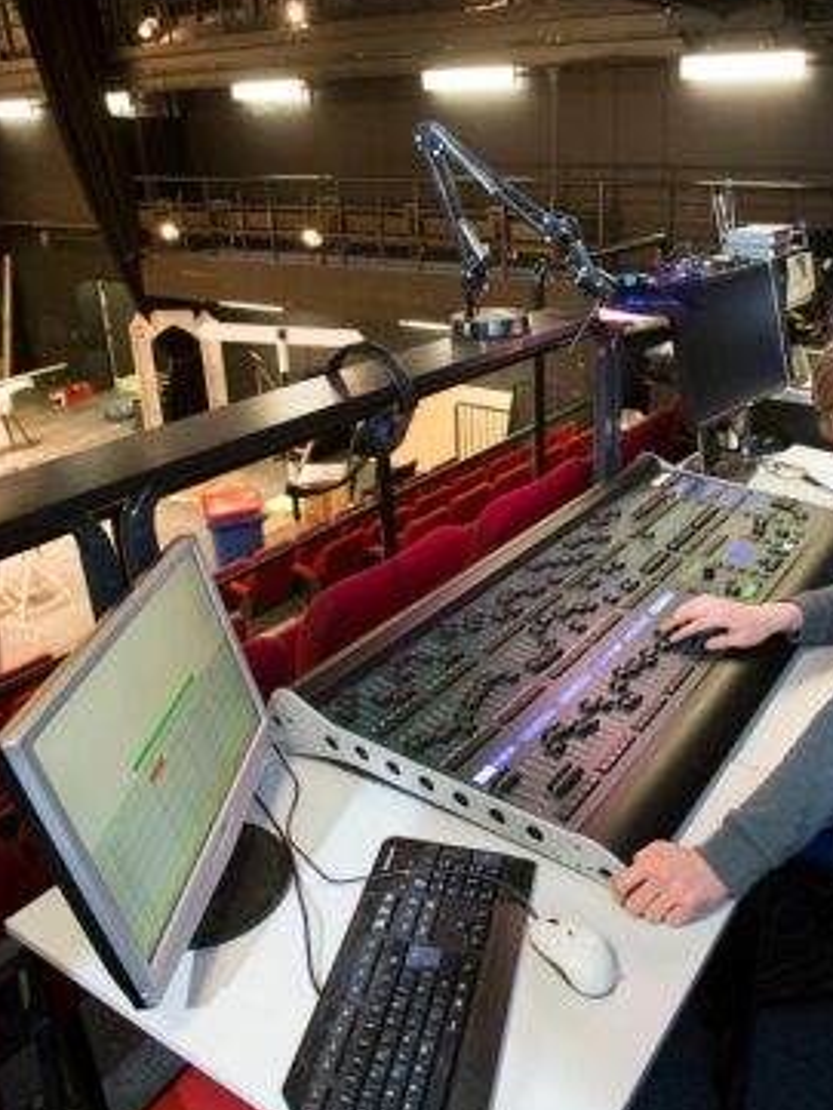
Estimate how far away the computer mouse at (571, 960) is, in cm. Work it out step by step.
Endpoints: (534, 915), (612, 992)
Actual size ~ 12.0 cm
Size in pixels = sqrt((612 - 534)**2 + (992 - 915)**2) = 110 px
Focal length ~ 870 px
Distance from the camera = focal length * actual size / size in pixels = 870 * 12.0 / 110 = 94.9 cm
